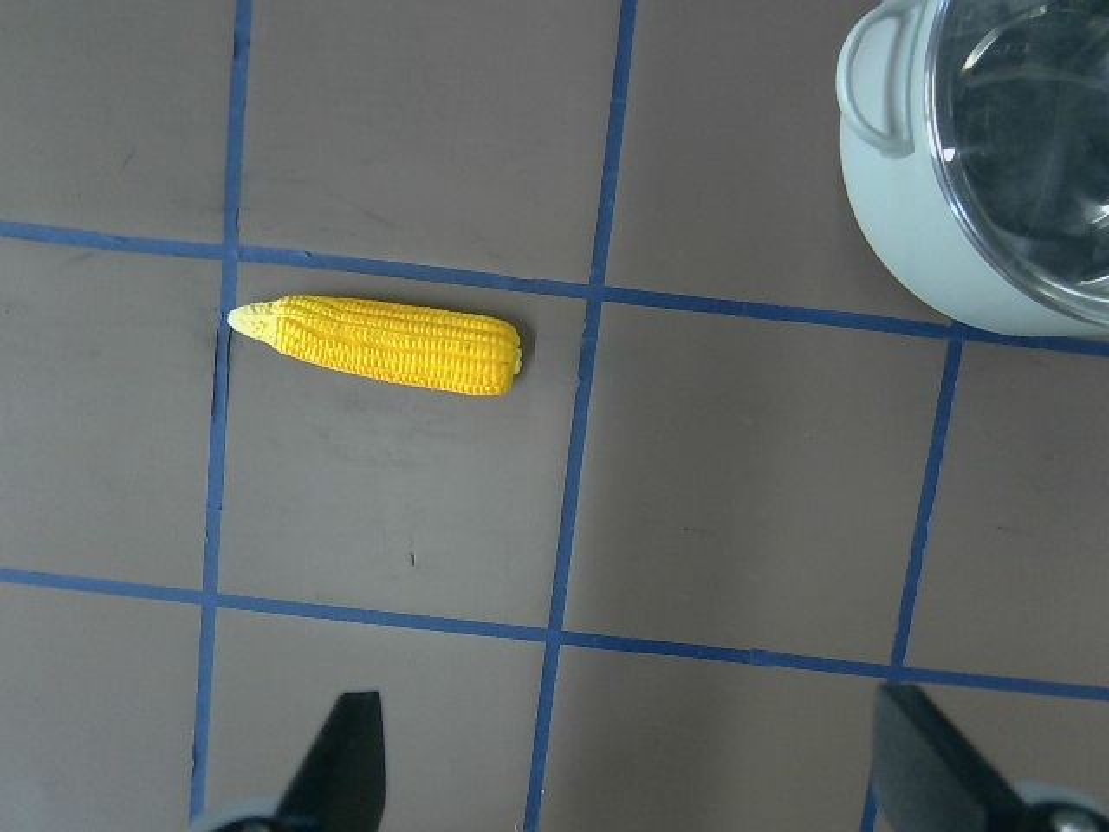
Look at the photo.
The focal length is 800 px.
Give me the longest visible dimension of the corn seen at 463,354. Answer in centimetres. 18.6
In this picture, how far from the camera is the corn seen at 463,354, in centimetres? 48.4
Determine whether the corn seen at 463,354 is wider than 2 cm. Yes.
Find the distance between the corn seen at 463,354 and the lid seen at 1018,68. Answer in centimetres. 36.3
